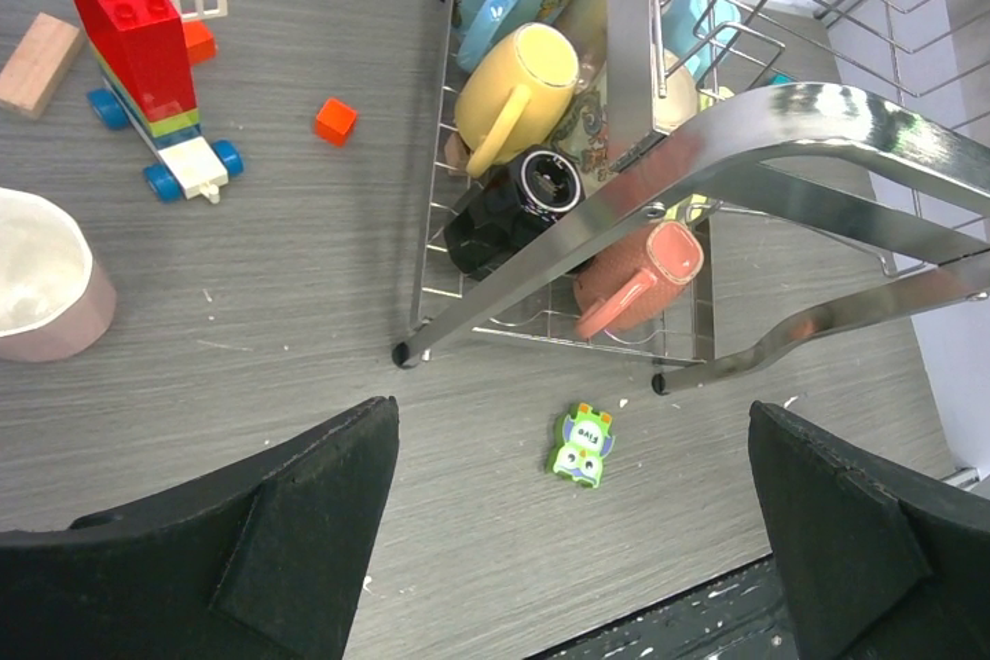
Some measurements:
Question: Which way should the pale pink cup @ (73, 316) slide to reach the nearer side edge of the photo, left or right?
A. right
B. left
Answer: B.

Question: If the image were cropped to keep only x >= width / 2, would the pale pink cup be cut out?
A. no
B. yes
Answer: B.

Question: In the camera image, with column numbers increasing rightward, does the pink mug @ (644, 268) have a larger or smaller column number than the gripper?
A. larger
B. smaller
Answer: A.

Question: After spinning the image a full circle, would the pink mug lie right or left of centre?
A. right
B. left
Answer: A.

